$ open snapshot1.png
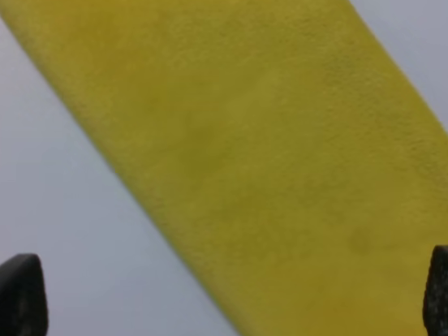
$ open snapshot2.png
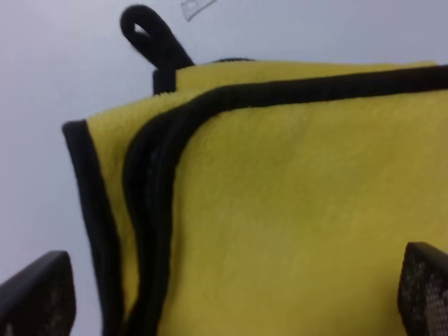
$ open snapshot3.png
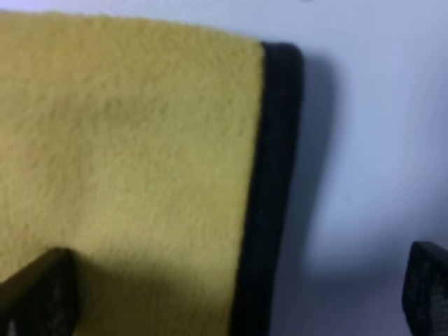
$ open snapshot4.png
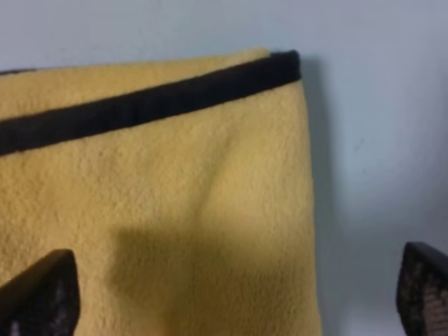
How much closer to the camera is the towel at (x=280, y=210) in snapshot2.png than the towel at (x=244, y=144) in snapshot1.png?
2.8 inches
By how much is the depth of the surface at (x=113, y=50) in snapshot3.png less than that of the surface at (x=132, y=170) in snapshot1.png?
5.8 inches
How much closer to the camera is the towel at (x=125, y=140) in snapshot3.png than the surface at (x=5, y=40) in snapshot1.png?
5.7 inches
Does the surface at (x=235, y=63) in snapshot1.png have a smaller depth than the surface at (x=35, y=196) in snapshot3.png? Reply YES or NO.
NO
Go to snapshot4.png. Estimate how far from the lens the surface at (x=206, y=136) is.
5.5 inches
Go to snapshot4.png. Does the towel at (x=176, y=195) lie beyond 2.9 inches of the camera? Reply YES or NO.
YES
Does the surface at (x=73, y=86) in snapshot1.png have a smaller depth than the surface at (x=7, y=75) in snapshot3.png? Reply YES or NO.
NO
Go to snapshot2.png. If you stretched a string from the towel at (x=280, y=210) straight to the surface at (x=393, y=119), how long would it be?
2.3 inches
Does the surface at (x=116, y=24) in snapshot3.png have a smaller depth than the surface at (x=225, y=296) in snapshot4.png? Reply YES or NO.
YES
